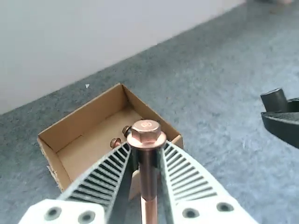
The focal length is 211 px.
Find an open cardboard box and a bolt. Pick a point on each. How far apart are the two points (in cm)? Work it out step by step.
Open cardboard box: at (84, 118), depth ≈ 34.1 cm
Bolt: at (146, 135), depth ≈ 11.1 cm
Difference in the image plane ≈ 10.3 cm
Depth difference = 34.1 - 11.1 = 23.0 cm
Distance = sqrt(difference in the image plane^2 + depth difference^2) = sqrt(10.3^2 + 23.0^2) = 25.2 cm
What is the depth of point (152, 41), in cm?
48.6
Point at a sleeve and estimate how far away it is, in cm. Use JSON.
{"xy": [275, 99], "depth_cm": 18.2}
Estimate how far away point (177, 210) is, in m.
0.07
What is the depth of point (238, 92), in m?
0.36
